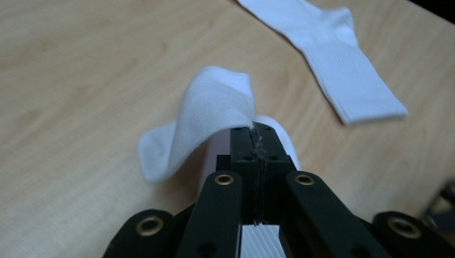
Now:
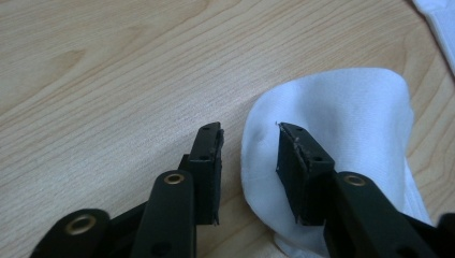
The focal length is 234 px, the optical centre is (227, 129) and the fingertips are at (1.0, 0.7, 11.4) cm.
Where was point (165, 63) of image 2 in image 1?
[105, 111]
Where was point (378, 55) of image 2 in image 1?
[268, 82]
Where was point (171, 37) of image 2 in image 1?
[108, 90]
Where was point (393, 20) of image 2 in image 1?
[277, 56]
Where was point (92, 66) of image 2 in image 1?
[46, 120]
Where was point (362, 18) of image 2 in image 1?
[255, 56]
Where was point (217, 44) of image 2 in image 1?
[146, 92]
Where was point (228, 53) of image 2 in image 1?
[154, 98]
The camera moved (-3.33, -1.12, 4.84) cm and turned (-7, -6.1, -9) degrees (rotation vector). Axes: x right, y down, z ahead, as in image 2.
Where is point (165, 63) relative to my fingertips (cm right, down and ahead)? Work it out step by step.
Match in image 1: (105, 111)
Lens distortion: small
Corrected for the turn = (105, 111) rotated by (7, 6.1, 9) degrees = (139, 67)
Shift in x = 139 - 165 = -26 px
Pixels from centre = 139 - 227 = -88 px
Depth = (focal length * move right - pixels from centre * move ahead) / shift = (234 * (-3.33) - (-88) * 4.84) / (-26) = (-779.22 - (-425.92)) / (-26) = -353.3 / (-26) = 13.6 cm
Right of the camera = (x - centre x) * depth / focal length = (165 - 227) * 13.6 / 234 = -3.6 cm
Down from the camera = (y - centre y) * depth / focal length = (63 - 129) * 13.6 / 234 = -3.8 cm
Offset = (right, down, depth) - fingertips = (-3.6, -3.8, 13.6) - (1.0, 0.7, 11.4) = (-4.6, -4.5, 2.2) cm
Would the fingertips close on that exact spot? no
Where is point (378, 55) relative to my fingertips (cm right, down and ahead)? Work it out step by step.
Match in image 1: (268, 82)
Lens distortion: small
Corrected for the turn = (268, 82) rotated by (7, 6.1, 9) degrees = (306, 59)
Shift in x = 306 - 378 = -72 px
Pixels from centre = 306 - 227 = 79 px
Depth = (focal length * move right - pixels from centre * move ahead) / shift = (234 * (-3.33) - 79 * 4.84) / (-72) = (-779.22 - 382.36) / (-72) = -1161.58 / (-72) = 16.1 cm
Right of the camera = (x - centre x) * depth / focal length = (378 - 227) * 16.1 / 234 = 10.4 cm
Down from the camera = (y - centre y) * depth / focal length = (55 - 129) * 16.1 / 234 = -5.1 cm
Offset = (right, down, depth) - fingertips = (10.4, -5.1, 16.1) - (1.0, 0.7, 11.4) = (9.4, -5.8, 4.7) cm
Would the fingertips close on that exact spot? no
